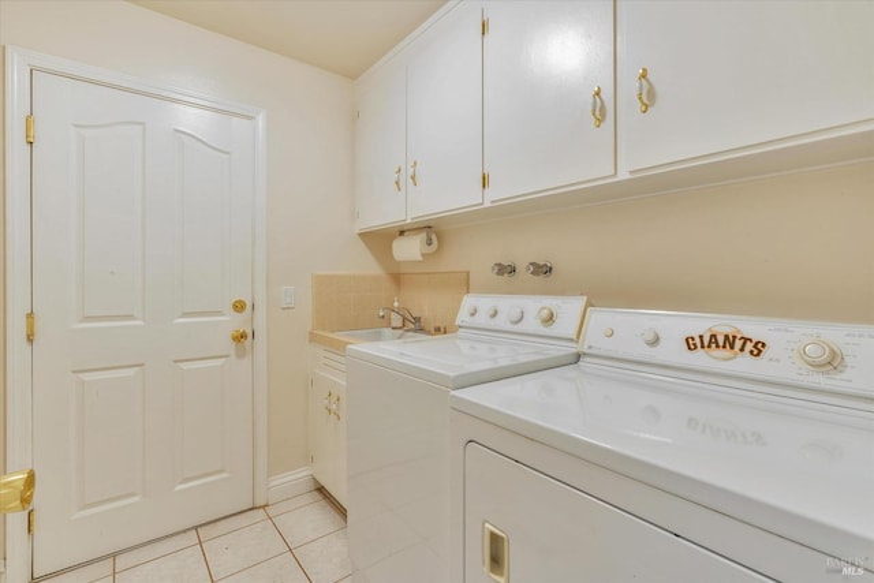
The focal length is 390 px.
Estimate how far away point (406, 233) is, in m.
2.115
